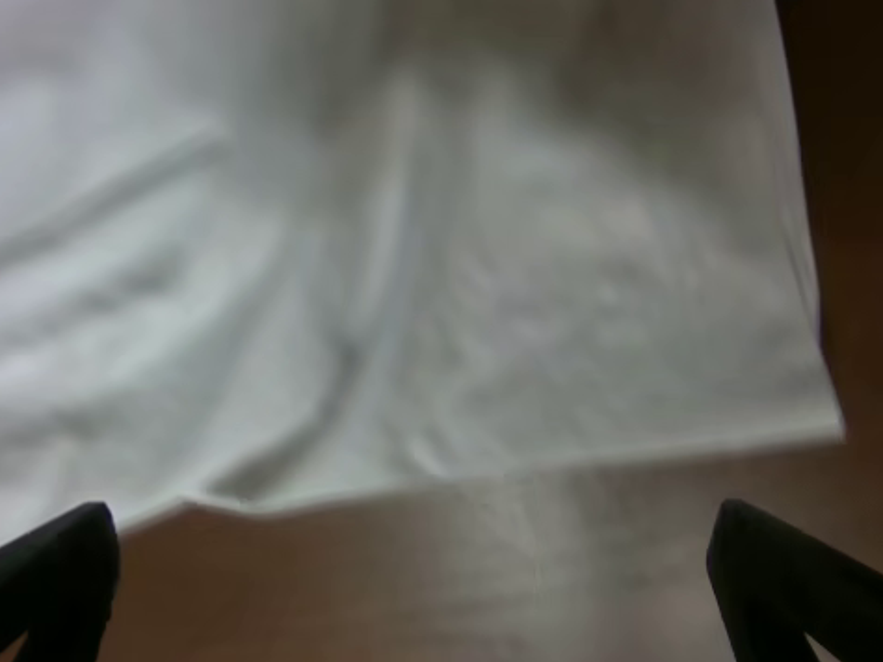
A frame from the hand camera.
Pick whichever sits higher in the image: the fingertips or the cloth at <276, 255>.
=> the cloth at <276, 255>
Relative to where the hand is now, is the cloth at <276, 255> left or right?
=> left
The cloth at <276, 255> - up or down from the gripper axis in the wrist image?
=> up
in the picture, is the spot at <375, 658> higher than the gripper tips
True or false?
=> false
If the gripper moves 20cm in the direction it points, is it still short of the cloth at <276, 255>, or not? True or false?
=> false
